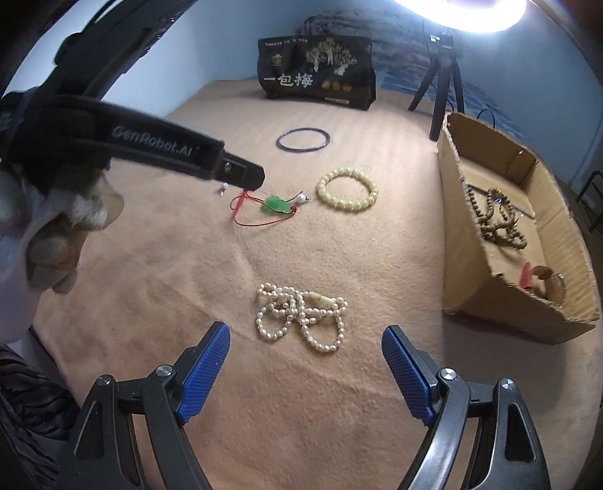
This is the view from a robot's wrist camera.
1. Which is the more faraway one, the spot at (168, 129) or the cardboard box seen at (471, 241)? Answer in a sentence.
Comparing the cardboard box seen at (471, 241) and the spot at (168, 129), the more distant object is the cardboard box seen at (471, 241).
2. Looking at this photo, what's the depth of the spot at (386, 343)? No need to be exact. Answer in a sentence.
The spot at (386, 343) lies at roughly 11 centimetres from the camera.
3. how far is the spot at (168, 129) from the cardboard box seen at (471, 241) in real life
No need to be exact. Answer in a sentence.
The distance from the cardboard box seen at (471, 241) to the spot at (168, 129) is 16 centimetres.
4. Out of the spot at (379, 270) and the spot at (300, 216), which is closer in? Answer in a sentence.
Of the spot at (379, 270) and the spot at (300, 216), nearest the camera position is the spot at (379, 270).
